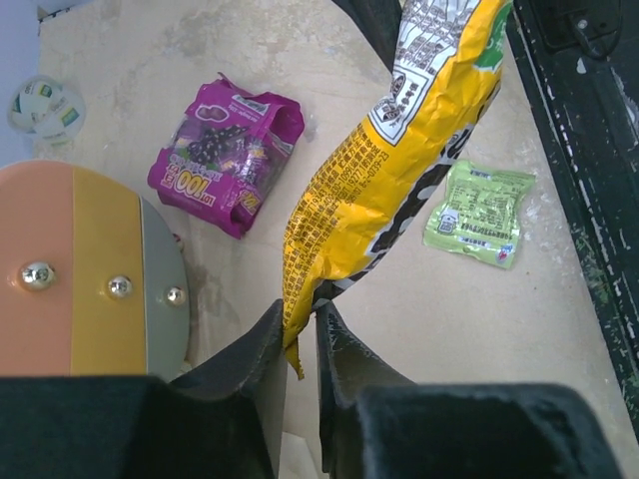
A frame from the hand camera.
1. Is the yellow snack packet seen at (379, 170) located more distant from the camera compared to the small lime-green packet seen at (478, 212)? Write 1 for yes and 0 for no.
0
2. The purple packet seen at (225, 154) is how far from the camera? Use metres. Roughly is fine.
0.43 m
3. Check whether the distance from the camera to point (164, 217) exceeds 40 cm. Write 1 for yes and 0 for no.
1
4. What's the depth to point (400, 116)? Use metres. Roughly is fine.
0.09 m
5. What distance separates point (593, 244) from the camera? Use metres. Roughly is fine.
0.37 m
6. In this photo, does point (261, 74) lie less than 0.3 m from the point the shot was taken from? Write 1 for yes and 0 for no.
0
